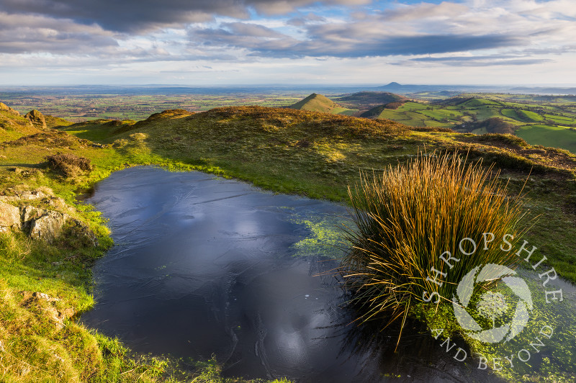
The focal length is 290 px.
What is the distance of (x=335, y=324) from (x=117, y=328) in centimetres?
603

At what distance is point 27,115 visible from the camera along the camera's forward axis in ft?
141

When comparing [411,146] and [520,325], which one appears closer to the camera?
[520,325]

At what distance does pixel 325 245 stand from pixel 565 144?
43103 millimetres

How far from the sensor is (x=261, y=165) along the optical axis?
24812 mm

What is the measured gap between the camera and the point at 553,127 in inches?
1800

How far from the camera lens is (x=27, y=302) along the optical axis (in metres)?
7.02

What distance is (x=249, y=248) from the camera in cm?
1231

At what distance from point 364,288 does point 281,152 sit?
1989cm

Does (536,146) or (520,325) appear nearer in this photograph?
(520,325)

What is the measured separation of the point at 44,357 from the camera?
569cm

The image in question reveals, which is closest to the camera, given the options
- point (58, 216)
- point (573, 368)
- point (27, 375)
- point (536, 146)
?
point (27, 375)

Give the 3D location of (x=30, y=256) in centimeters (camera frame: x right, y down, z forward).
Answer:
(-861, 218, 966)

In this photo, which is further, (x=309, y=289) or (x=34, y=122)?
(x=34, y=122)

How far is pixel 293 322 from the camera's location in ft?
27.4

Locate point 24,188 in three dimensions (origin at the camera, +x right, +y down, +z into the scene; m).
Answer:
(-13.56, -0.13, 14.88)

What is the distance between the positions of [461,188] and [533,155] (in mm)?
19985

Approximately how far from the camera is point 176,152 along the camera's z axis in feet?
95.7

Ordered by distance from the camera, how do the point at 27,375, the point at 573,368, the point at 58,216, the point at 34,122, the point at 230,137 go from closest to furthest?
the point at 27,375 < the point at 573,368 < the point at 58,216 < the point at 230,137 < the point at 34,122

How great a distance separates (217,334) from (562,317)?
9.63 metres

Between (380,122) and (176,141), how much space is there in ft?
80.9

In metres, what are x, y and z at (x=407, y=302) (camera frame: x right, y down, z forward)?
(3.18, 2.97, 7.70)

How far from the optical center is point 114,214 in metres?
15.3
